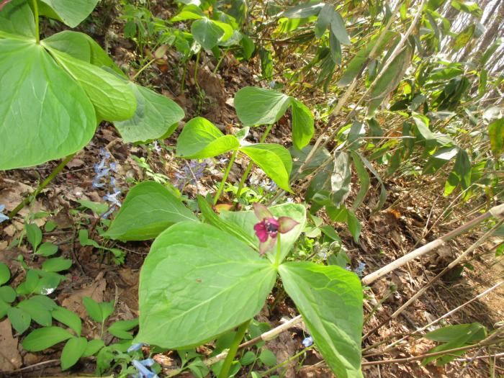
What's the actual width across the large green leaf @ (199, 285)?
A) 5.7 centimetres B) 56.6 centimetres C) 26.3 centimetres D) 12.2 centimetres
D

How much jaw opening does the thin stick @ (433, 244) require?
1.0 centimetres.

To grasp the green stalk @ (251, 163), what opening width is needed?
0.7 centimetres.

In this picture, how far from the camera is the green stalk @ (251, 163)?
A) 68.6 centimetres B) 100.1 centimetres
A

